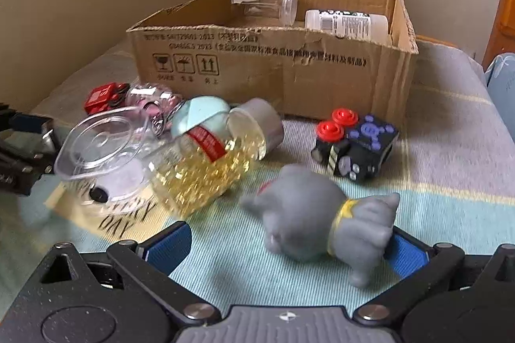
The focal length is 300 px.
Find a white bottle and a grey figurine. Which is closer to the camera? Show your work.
White bottle: pixel (357, 25), depth: about 27.8 cm
Grey figurine: pixel (309, 218), depth: about 13.7 cm
Compare the depths: 13.7 < 27.8
Answer: grey figurine
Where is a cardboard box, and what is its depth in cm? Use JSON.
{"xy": [194, 47], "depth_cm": 22.5}
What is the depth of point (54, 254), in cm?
6.9
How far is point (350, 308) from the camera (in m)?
0.140
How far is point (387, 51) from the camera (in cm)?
18.7
